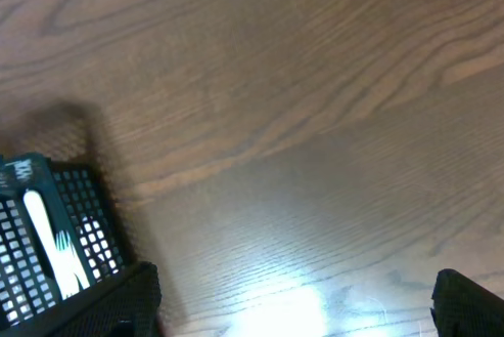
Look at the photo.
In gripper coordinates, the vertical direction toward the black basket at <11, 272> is down.
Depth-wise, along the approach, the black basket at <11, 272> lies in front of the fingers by 22.1 cm.
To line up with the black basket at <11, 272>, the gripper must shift left.
